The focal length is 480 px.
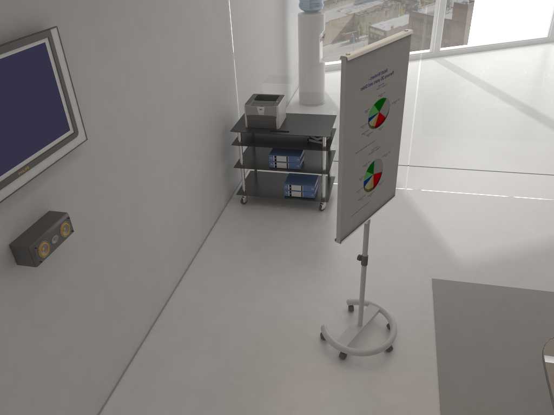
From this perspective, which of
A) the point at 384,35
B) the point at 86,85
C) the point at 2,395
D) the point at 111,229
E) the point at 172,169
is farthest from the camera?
the point at 384,35

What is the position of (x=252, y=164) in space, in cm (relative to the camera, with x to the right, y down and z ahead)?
(-26, -45, 498)

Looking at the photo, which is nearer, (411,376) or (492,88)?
(411,376)

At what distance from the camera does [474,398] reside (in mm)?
3027

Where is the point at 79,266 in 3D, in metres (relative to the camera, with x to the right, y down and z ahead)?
(-1.12, 0.33, 2.72)

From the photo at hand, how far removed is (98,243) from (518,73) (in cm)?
393

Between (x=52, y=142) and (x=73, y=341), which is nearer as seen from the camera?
(x=52, y=142)

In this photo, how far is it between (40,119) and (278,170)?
111 inches

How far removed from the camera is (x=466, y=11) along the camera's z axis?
4.28 meters

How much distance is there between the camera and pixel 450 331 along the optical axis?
11.5 ft

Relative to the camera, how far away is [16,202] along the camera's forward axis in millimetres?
2215

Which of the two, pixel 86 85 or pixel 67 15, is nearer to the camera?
pixel 67 15

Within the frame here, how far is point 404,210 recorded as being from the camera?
494cm

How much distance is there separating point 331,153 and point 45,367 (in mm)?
3474

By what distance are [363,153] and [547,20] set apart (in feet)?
9.06

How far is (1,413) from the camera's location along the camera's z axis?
2.24 metres

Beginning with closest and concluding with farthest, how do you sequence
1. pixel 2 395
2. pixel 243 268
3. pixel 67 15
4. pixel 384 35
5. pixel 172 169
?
pixel 2 395
pixel 67 15
pixel 172 169
pixel 243 268
pixel 384 35

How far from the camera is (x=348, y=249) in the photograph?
4419mm

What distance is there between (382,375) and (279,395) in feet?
2.29

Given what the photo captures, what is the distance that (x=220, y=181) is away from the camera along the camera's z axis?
4943 millimetres

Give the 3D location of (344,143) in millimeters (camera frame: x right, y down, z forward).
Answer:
(343, -326, 2443)

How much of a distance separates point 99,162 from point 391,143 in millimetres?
1745

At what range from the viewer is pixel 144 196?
340cm
